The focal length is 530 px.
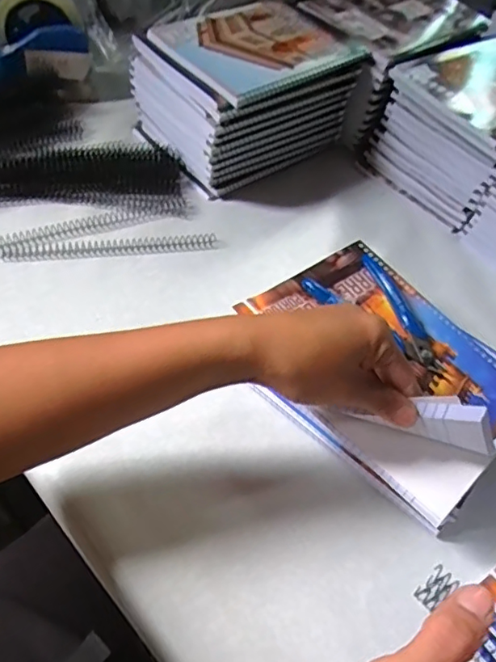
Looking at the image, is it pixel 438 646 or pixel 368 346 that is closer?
pixel 438 646

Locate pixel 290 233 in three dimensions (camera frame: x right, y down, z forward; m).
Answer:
(0.046, -0.106, 0.585)

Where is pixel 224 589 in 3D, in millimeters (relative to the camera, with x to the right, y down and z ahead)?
(-16, 174, 354)

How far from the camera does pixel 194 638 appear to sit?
0.334 metres

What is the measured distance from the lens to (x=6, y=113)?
622mm

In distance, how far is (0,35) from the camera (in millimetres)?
614

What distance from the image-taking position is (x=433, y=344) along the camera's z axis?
0.422 m

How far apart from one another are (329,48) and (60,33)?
31.4 cm

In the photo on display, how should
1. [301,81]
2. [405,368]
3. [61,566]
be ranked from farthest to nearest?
[301,81] → [61,566] → [405,368]

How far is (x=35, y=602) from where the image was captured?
44.7cm

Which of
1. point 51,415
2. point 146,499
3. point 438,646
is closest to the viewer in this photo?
point 438,646

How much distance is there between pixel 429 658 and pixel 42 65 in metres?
0.687

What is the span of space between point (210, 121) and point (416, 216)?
25.9 centimetres

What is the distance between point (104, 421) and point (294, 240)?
0.341 meters

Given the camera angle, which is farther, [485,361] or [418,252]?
[418,252]

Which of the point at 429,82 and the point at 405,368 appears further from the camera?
the point at 429,82

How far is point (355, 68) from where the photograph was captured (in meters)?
0.602

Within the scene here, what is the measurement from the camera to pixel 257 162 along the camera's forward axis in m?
0.602

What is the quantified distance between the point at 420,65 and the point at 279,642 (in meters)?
0.564

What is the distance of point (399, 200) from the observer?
24.85 inches

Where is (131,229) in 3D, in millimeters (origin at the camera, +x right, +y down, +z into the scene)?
(-121, -104, 552)

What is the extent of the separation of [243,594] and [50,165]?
18.22 inches

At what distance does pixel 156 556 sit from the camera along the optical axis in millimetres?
360
